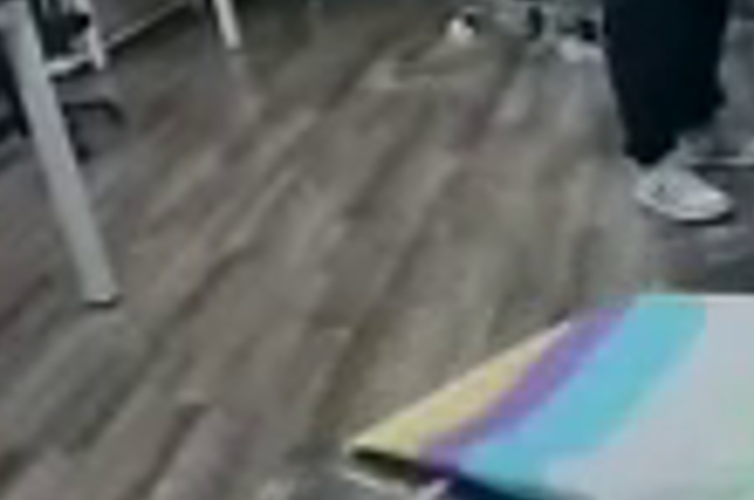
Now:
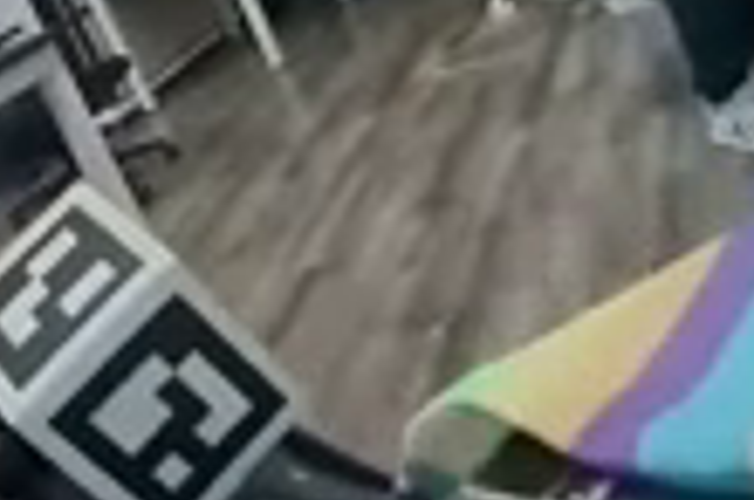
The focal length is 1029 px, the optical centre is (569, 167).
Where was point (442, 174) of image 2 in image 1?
[373, 184]
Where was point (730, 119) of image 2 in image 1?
[654, 182]
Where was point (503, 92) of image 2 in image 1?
[446, 115]
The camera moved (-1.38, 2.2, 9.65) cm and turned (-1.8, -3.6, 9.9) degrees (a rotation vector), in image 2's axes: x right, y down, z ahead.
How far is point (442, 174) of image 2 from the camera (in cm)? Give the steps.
Match in image 1: (373, 184)
Lens distortion: small
Without the rotation = (373, 184) rotated by (1.8, 3.6, -9.9) degrees = (442, 179)
Parallax in y = 179 - 174 = 5 px, too small to triangulate
Estimated depth ≈ 264.7 cm
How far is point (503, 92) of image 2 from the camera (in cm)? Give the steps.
Match in image 1: (446, 115)
Lens distortion: small
Without the rotation = (446, 115) rotated by (1.8, 3.6, -9.9) degrees = (501, 99)
Parallax in y = 99 - 92 = 7 px, too small to triangulate
Estimated depth ≈ 308.2 cm
